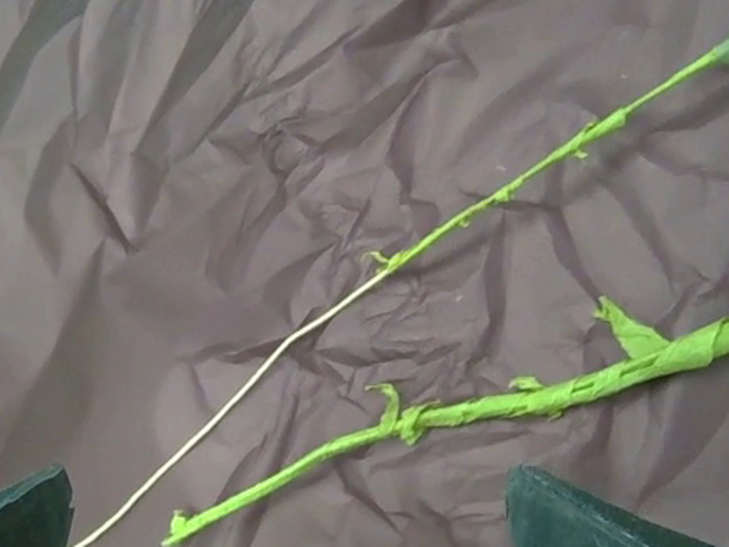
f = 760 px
How much farther from the viewer is the point at (312, 160) than the point at (619, 330)?

The point at (312, 160) sits 5.2cm further back.

Which one's further back, the point at (498, 419) or the point at (254, 265)?

The point at (254, 265) is deeper.

Report the point-to-point distance between the point at (619, 330) and the point at (312, 160).

About 11.7cm.

Could you estimate how far the point at (212, 542) is from the camera?

25.1cm, roughly.

